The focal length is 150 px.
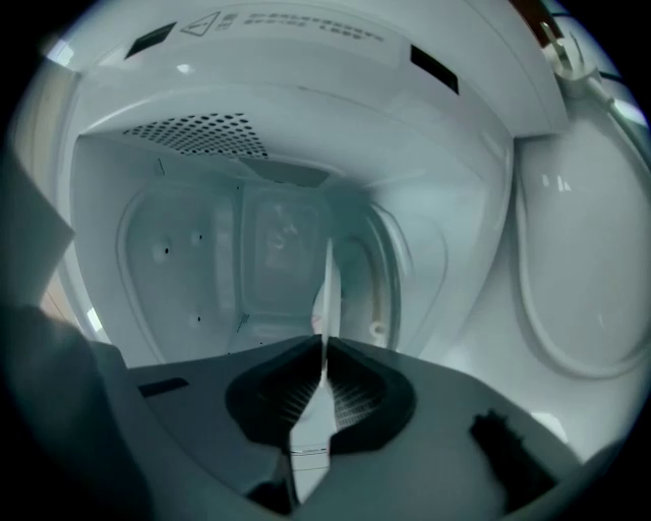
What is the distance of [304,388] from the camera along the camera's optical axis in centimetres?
8.0

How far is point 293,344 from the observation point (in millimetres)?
88

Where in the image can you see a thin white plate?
(326, 296)

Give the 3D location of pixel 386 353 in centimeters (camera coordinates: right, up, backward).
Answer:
(3.4, -5.3, -7.7)

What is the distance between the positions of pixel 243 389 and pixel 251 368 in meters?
0.01

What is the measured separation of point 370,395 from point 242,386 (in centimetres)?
5.8

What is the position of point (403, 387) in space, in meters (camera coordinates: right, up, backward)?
(0.031, -0.051, -0.048)

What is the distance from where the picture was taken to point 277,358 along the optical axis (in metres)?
0.07

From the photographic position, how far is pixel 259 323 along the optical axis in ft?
0.92

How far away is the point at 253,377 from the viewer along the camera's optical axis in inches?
2.04

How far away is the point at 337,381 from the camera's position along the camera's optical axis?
0.284 feet

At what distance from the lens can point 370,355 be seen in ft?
0.25

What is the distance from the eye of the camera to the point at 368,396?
60 mm
